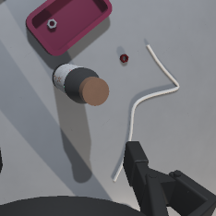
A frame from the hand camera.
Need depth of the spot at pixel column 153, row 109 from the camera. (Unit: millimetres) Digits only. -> 468
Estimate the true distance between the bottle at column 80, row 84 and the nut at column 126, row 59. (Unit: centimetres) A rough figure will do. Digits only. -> 17
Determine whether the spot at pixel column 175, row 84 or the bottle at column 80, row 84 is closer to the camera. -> bottle at column 80, row 84
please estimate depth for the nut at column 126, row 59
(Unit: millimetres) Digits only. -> 419
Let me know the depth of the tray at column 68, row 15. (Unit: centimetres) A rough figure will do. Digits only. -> 36
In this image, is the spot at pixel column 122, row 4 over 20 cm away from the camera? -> Yes.
